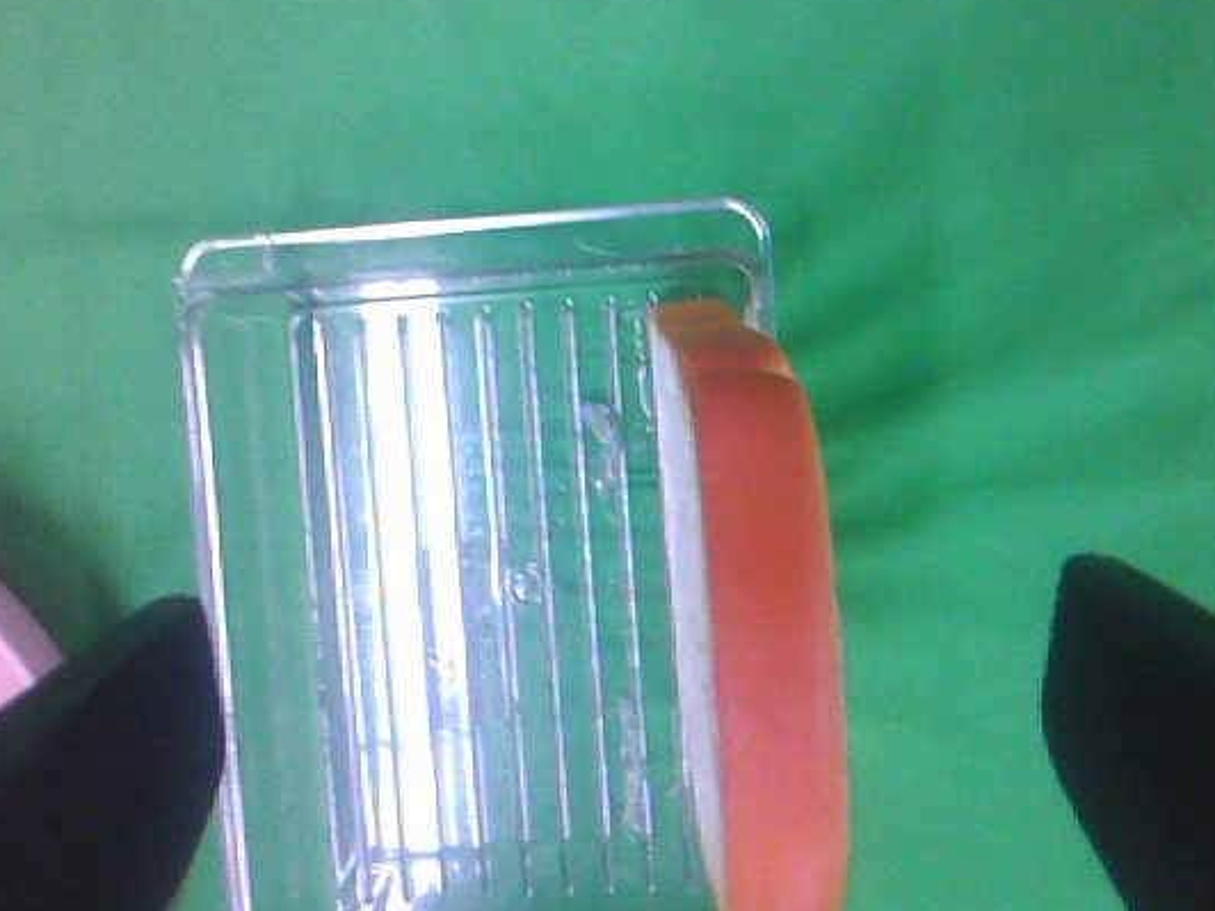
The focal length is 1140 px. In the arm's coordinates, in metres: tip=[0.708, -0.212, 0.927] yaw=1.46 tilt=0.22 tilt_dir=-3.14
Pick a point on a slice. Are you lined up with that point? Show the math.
Slice: at (759, 654)
Going straight down, the gripper lands at: (611, 377)
Offset right in the image ≈ 0.021 m
Offset up in the image ≈ -0.016 m
Image right, in the arm's axes = (cos(yaw), sin(yaw)) = (cos(1.46), sin(1.46)) = (0.111, 0.994)
Image up, in the arm's axes = (-sin(yaw), cos(yaw)) = (-0.994, 0.111)
Move = offset right · image right + offset up · image up = 0.021 · (0.111, 0.994) + (-0.016) · (-0.994, 0.111) = (0.018, 0.019) m
Target = tip + move = (0.708, -0.212) + (0.018, 0.019) = (0.726, -0.193) m
Distance to move = √(0.018² + 0.019²) = 0.026 m
Lined up (within 0.02 m)? 0.026 ≥ 0.02, so no
